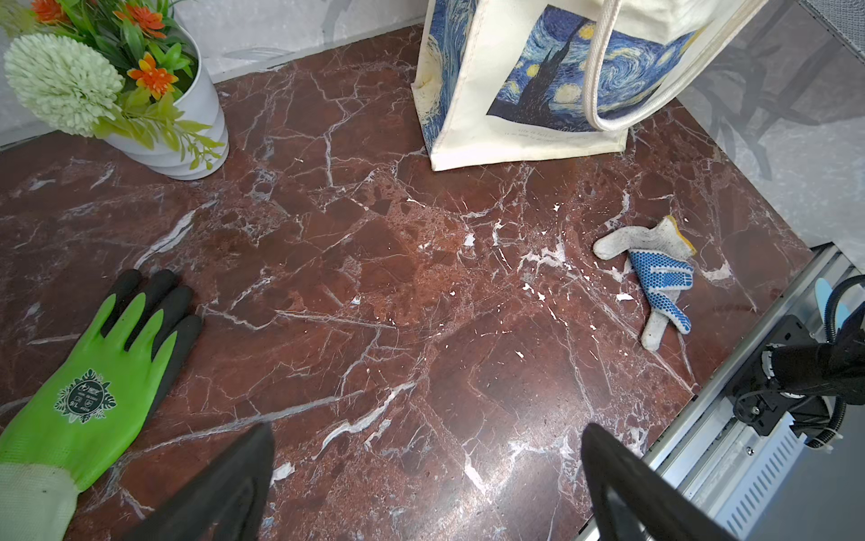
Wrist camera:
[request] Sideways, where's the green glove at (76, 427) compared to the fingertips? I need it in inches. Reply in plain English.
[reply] I need to move sideways to line up with the green glove at (76, 427), and the move is 12.7in left.
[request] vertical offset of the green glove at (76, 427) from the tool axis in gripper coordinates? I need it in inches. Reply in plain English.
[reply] The up/down offset of the green glove at (76, 427) from the tool axis, in the gripper's frame, is 6.2in down.
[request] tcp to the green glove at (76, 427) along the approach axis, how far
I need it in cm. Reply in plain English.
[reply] For the fingertips to be even with the green glove at (76, 427), the arm must advance 12.4cm.
